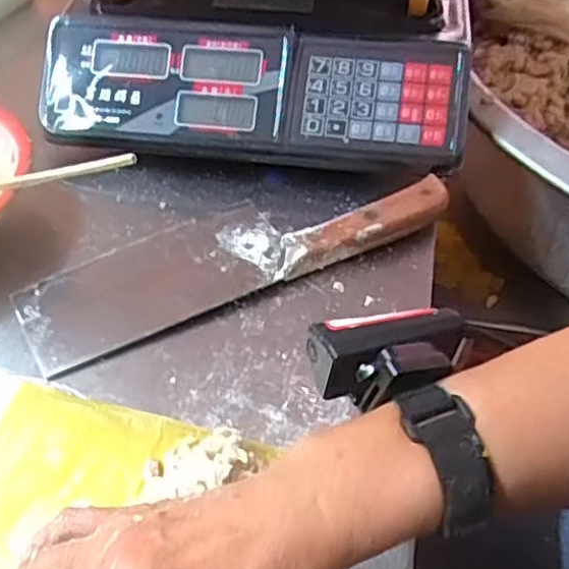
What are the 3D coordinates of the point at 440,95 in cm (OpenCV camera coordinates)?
(11.2, -13.7, 53.2)

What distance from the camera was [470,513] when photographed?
28.2cm

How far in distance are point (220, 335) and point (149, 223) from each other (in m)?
0.117

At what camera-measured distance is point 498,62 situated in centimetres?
73.7

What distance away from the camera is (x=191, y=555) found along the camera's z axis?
0.254m

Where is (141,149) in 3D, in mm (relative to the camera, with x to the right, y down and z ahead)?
(-110, -104, 536)

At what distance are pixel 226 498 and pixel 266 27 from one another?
1.225 feet

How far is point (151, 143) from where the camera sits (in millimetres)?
532

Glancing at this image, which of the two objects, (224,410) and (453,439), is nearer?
(453,439)

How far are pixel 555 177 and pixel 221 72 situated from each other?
256 millimetres

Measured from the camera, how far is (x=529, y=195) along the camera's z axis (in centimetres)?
62.3

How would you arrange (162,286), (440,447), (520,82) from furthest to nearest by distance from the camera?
1. (520,82)
2. (162,286)
3. (440,447)

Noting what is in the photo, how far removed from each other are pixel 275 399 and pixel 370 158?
0.681 feet

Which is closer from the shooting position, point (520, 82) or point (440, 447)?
point (440, 447)

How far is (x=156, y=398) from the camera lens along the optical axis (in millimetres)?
409

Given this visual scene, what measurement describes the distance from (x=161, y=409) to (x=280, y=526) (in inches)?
6.19

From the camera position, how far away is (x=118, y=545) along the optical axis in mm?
259

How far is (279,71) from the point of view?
527mm

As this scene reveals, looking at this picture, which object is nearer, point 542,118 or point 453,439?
point 453,439

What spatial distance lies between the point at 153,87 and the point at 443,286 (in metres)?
0.338

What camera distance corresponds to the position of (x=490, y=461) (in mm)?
283

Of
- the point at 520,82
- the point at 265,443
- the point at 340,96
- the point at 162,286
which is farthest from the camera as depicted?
the point at 520,82

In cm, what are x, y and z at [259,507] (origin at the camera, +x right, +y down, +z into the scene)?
(-1.0, 8.9, 27.4)
